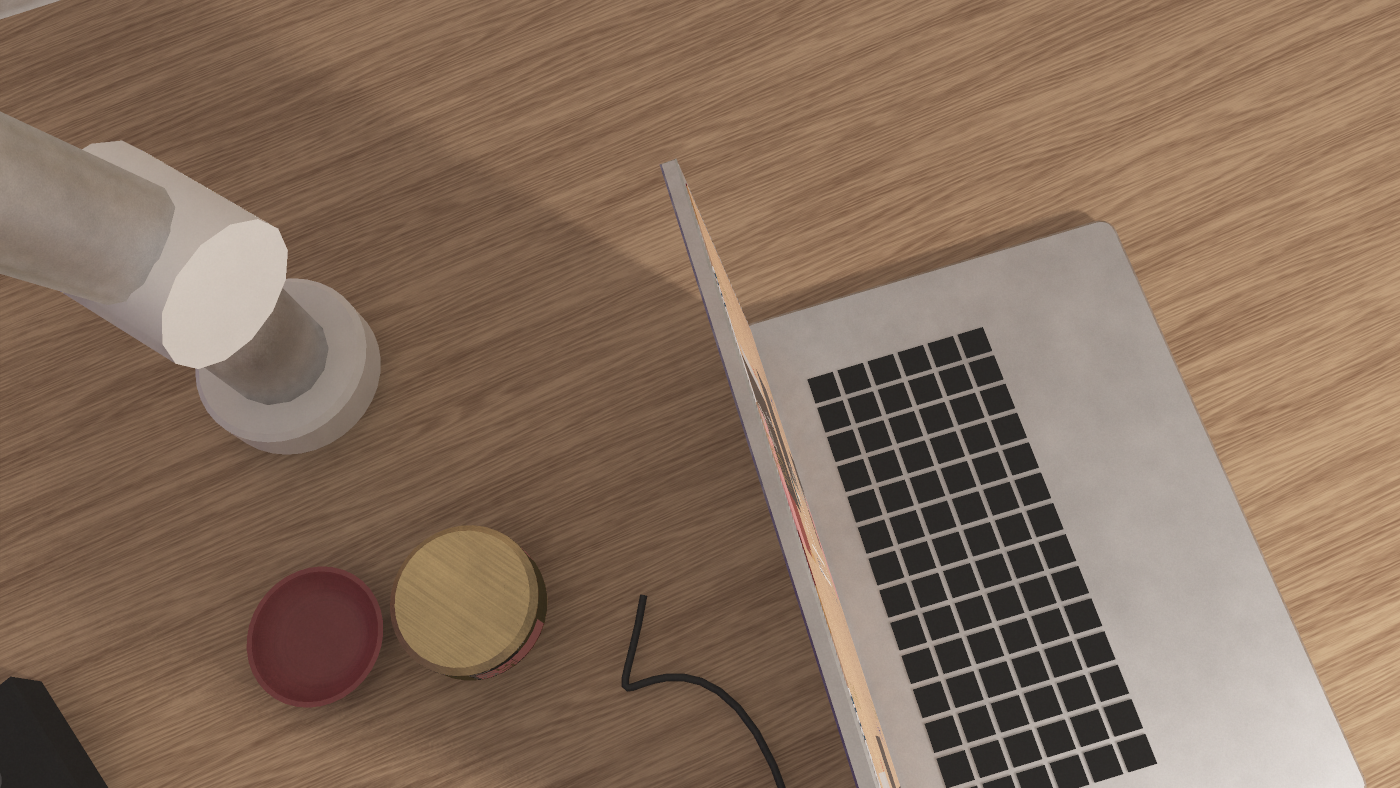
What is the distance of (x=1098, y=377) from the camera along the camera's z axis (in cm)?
71.1

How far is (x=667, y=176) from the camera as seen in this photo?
20.98 inches

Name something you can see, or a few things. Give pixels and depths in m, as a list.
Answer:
- laptop [1017, 531]: 0.685 m
- can [468, 603]: 0.672 m

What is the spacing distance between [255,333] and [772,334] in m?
0.30

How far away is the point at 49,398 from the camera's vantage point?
0.77 metres

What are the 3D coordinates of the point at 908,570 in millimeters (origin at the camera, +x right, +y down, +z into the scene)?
(119, 100, 682)

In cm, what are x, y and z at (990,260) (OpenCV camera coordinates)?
(17.9, -8.2, 74.0)

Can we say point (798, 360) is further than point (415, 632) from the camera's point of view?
Yes

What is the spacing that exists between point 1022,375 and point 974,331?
3.9 cm

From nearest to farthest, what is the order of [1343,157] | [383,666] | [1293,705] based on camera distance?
[1293,705] < [383,666] < [1343,157]

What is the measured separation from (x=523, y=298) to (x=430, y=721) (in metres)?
0.27

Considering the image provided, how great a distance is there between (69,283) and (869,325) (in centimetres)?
43.3

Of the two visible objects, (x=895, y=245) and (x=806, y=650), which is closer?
(x=806, y=650)

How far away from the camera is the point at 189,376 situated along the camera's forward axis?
76.8 centimetres

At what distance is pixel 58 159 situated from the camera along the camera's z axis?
0.49 m

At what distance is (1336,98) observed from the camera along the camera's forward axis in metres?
0.77

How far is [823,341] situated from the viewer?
0.73 meters

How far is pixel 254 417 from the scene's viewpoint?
71.8 cm
